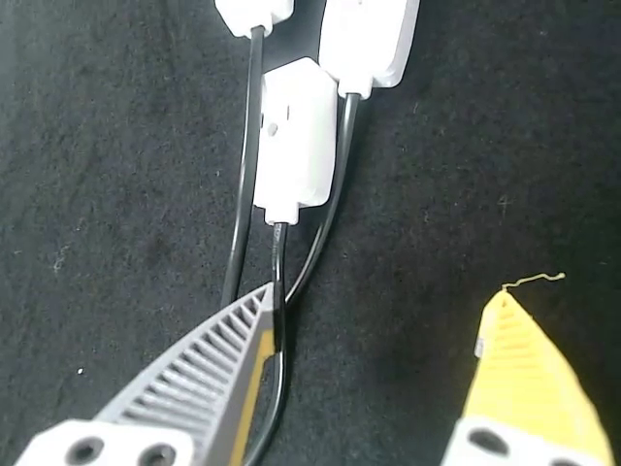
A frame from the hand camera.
The range offset of the point at x=309, y=279 beyond the point at x=131, y=403 is 3 in.
Measured from the camera, the point at x=83, y=360 is 8 in away.
From where the picture was taken, the point at x=221, y=86 is about 8 in away.
Checking the point at x=311, y=113 against the point at x=276, y=27, the one with less depth is the point at x=311, y=113.
Relative to the camera, the point at x=462, y=22 sits at a depth of 6 in.
A straight line from the point at x=131, y=403 to the point at x=309, y=279 would be 3 in long.
